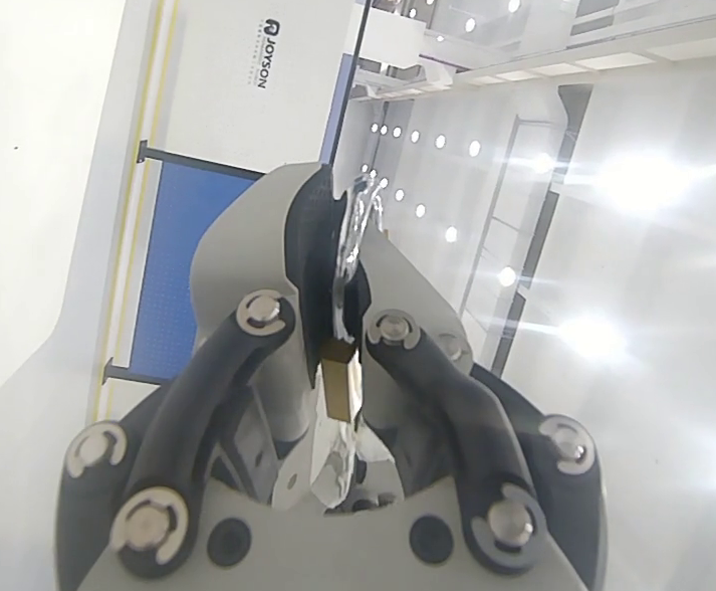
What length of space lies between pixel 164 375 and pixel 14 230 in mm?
3222

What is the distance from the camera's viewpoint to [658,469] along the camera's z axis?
4314 millimetres

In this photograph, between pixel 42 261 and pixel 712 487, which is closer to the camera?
pixel 42 261

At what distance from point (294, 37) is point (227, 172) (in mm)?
888

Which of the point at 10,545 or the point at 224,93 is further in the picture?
the point at 224,93

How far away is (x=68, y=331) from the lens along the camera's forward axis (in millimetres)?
2464

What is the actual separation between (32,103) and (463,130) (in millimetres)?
8058

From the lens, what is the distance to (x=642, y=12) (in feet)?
15.09

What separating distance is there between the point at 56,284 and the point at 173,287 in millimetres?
2741

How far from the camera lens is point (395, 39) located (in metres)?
7.25

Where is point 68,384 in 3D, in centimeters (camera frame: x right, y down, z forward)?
(-157.2, 48.6, 264.5)

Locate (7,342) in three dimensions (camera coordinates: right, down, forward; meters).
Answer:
(-0.321, 0.044, 0.435)

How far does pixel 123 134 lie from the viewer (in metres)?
2.49

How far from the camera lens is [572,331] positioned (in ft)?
17.51

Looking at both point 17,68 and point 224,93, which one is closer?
point 17,68

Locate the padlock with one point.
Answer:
(336, 389)

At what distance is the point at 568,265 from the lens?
17.860 feet

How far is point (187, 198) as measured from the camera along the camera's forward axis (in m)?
2.88
